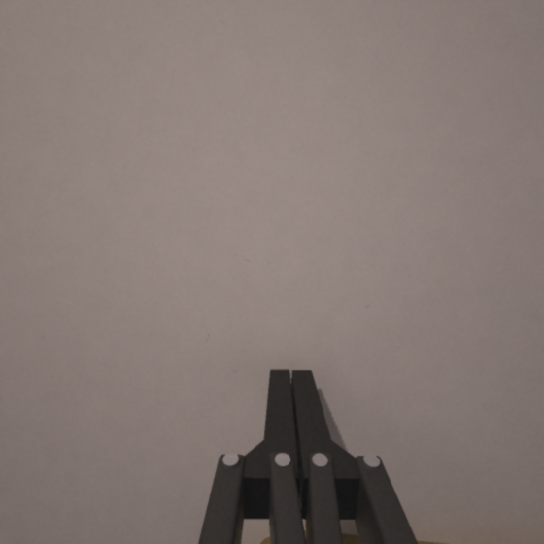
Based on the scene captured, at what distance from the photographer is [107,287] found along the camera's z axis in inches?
7.00

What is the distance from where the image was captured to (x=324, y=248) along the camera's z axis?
0.482ft

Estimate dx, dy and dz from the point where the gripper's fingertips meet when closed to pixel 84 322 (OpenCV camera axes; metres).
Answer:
(-0.112, -0.023, 0.037)

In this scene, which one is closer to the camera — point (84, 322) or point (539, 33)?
point (539, 33)

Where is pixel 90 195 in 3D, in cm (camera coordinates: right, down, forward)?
(-9.9, -4.2, 18.0)

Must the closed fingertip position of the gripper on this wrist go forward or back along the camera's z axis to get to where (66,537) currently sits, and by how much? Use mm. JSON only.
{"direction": "forward", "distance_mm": 43}

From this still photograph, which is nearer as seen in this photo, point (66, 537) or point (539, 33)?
point (539, 33)

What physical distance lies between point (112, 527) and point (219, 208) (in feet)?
0.60

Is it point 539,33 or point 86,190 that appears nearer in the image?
point 539,33

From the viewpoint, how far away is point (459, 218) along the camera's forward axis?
13.3cm

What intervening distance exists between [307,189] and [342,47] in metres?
0.06

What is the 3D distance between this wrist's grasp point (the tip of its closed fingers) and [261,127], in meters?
0.12

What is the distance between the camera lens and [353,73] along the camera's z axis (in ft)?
0.47

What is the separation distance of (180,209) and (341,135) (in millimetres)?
85

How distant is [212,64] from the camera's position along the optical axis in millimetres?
160

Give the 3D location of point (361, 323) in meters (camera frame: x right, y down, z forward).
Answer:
(0.039, 0.023, 0.143)

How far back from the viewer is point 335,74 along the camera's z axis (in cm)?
14.5

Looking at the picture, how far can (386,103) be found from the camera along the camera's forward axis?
0.14 meters

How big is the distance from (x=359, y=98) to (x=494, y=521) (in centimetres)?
18.2

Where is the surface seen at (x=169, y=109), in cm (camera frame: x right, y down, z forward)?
(-5.2, -8.2, 16.6)

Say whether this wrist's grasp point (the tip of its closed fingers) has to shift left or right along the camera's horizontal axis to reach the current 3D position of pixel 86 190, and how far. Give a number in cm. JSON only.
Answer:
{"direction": "left", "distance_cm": 11.0}

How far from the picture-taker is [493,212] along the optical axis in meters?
0.13

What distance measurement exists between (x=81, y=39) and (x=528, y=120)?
0.22 meters

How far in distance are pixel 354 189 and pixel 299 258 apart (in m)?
0.04

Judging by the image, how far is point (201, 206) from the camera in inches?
6.40
